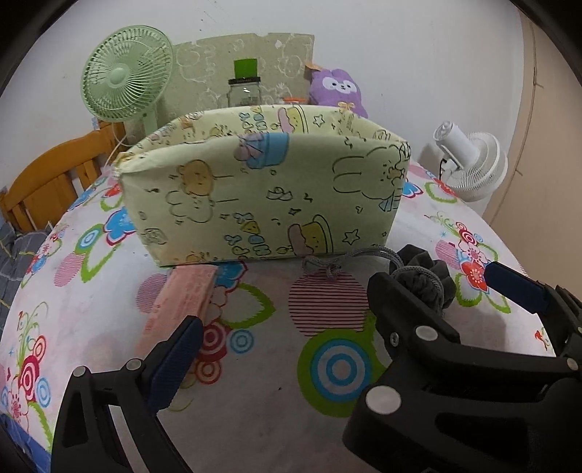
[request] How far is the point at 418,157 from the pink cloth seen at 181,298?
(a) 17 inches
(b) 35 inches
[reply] b
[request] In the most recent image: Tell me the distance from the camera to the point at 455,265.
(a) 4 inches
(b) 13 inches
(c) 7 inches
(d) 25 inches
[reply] c
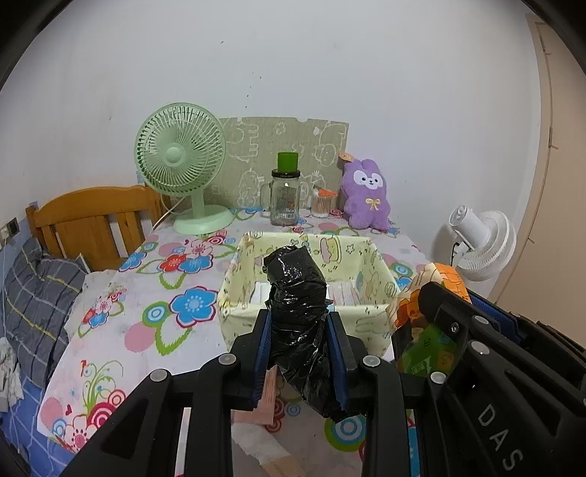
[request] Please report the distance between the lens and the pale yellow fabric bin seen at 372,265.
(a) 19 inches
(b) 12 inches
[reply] b
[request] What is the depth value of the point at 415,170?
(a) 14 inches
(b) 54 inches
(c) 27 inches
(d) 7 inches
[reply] c
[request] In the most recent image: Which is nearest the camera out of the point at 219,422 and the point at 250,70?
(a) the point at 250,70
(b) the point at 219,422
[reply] b
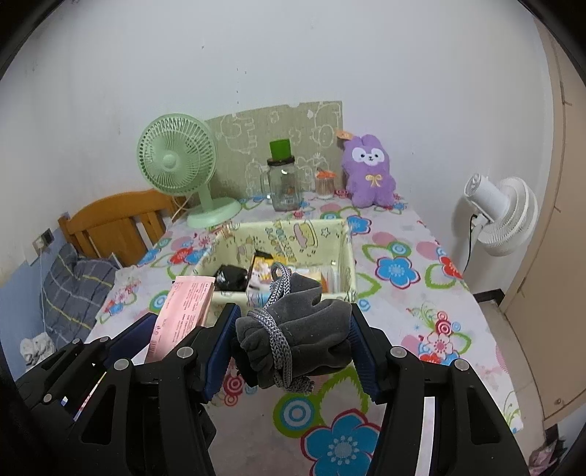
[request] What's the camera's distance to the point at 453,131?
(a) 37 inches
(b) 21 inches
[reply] b
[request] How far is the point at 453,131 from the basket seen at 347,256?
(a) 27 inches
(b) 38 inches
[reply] a
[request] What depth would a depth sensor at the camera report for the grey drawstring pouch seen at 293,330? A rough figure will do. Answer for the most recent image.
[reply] 4 inches.
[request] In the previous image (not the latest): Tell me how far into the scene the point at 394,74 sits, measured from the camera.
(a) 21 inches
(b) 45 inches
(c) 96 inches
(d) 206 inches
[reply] a
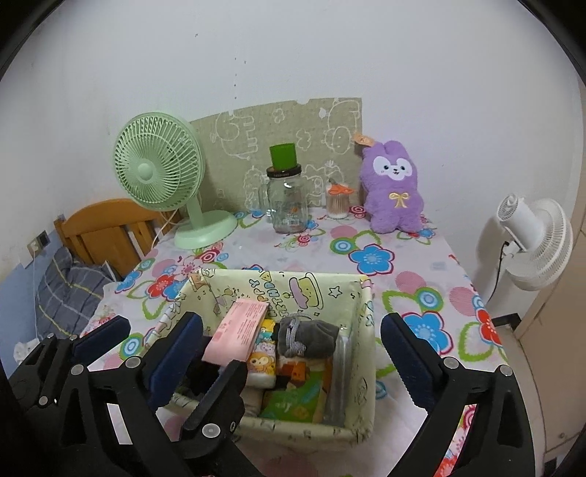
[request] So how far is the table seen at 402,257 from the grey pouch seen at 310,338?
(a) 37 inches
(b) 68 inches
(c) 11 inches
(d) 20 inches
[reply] c
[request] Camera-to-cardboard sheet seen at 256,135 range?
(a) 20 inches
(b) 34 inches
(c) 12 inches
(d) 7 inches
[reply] a
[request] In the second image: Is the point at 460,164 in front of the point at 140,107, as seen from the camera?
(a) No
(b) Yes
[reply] a
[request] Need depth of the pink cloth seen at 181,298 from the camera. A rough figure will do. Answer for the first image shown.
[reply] 5 inches.
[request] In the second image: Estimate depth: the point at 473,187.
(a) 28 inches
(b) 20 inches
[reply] a
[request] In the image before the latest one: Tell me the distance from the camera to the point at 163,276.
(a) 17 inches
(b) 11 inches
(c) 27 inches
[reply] a
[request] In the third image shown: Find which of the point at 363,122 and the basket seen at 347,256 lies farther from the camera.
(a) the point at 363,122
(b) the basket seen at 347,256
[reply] a
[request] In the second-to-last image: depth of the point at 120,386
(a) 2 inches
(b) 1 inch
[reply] a
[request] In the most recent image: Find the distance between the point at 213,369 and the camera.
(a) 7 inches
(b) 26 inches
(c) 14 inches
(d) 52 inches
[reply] a
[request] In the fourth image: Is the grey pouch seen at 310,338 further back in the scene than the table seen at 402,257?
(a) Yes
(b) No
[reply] b
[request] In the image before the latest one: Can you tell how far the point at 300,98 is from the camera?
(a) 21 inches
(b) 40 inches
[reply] a
